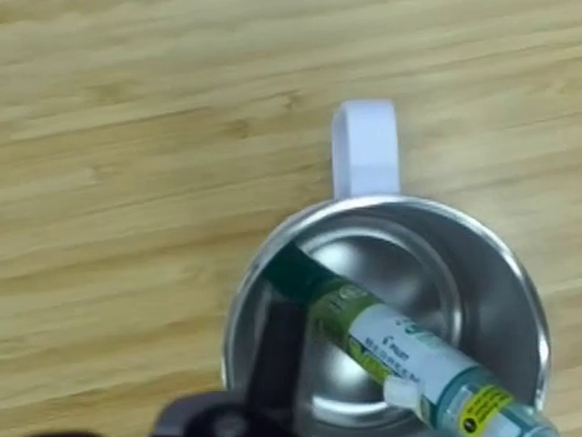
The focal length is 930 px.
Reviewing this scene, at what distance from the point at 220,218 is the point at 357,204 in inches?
4.06

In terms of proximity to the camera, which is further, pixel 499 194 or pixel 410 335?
pixel 499 194

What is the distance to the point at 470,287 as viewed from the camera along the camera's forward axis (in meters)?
0.297

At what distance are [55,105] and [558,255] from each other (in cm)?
19.0

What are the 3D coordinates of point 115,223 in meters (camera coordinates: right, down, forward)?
(-0.061, 0.002, 0.340)

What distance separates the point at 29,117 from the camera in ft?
1.116

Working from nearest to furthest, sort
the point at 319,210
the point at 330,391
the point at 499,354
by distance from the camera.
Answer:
the point at 319,210 < the point at 499,354 < the point at 330,391

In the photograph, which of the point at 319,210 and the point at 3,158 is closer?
the point at 319,210

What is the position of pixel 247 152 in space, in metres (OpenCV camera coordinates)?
(-0.015, -0.024, 0.341)

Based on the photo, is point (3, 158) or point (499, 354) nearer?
point (499, 354)

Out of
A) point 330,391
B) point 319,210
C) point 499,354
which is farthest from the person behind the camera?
point 330,391

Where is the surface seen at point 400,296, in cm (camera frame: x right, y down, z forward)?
(3.9, 2.8, 32.8)

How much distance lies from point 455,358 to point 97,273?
145 mm

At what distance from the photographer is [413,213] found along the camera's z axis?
0.254 m

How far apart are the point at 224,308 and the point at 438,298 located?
0.254 feet

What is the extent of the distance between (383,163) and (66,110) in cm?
13.4

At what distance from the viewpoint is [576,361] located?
34.3 centimetres

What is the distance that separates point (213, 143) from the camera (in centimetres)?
34.1

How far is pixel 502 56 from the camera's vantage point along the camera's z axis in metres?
0.342

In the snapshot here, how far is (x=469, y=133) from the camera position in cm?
34.2

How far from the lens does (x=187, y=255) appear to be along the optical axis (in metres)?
0.341

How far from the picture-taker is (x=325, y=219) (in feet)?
0.835

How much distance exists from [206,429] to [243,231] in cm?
22.6
